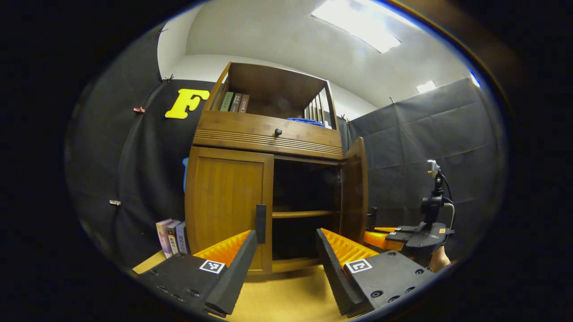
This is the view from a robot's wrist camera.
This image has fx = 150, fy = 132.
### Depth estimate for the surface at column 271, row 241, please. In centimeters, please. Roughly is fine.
42

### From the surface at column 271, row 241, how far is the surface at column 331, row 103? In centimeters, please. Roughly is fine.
77

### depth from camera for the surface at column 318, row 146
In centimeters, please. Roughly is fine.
53

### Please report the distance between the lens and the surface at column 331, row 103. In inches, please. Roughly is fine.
27

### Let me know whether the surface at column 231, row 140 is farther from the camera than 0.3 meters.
Yes.

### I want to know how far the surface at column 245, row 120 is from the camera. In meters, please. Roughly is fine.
0.48

